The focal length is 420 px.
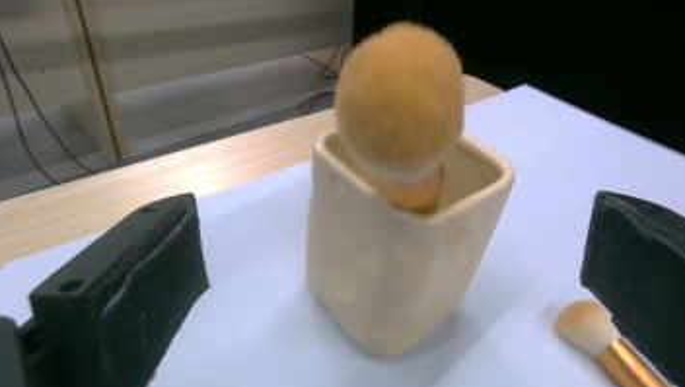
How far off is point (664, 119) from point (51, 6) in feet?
4.73

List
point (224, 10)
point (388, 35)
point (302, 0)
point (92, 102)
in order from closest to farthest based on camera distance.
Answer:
point (388, 35) → point (92, 102) → point (224, 10) → point (302, 0)

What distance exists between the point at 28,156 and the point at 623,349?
1663 millimetres

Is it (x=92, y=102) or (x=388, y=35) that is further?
(x=92, y=102)

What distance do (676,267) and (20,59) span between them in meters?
1.42

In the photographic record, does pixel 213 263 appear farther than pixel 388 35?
Yes

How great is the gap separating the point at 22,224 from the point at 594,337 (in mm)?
397

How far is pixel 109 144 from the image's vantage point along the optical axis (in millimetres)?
1396

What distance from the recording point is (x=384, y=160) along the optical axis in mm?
130

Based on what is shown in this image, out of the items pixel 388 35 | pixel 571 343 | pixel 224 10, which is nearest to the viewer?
pixel 388 35

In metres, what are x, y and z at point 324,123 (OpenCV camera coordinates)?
(-0.021, -0.080, 0.480)

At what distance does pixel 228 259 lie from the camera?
28.3cm

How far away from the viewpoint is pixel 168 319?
7.8 cm

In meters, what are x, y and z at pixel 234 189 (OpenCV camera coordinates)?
(-0.087, -0.003, 0.339)

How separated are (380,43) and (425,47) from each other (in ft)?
0.04

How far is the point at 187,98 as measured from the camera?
158.7cm

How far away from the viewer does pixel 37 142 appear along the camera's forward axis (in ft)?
4.57

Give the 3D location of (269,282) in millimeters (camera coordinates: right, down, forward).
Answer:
(-46, 57, 271)

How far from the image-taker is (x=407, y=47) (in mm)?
119

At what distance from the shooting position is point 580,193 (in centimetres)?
38.8

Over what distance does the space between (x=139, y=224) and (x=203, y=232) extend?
0.762 ft

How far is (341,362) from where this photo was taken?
23.4 centimetres

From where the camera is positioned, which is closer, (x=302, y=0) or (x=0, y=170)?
(x=0, y=170)
